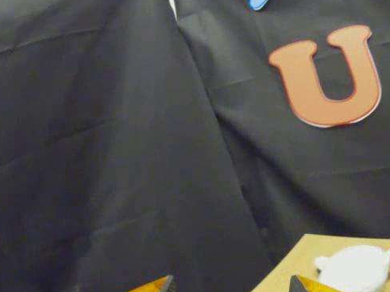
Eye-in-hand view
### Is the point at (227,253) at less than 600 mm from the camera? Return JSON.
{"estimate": false}

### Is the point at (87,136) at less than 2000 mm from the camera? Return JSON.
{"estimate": true}

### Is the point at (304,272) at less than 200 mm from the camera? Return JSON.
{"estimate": false}

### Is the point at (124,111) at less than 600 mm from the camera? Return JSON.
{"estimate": false}

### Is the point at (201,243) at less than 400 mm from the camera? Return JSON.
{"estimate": false}

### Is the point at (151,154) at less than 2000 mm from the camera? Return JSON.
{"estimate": true}

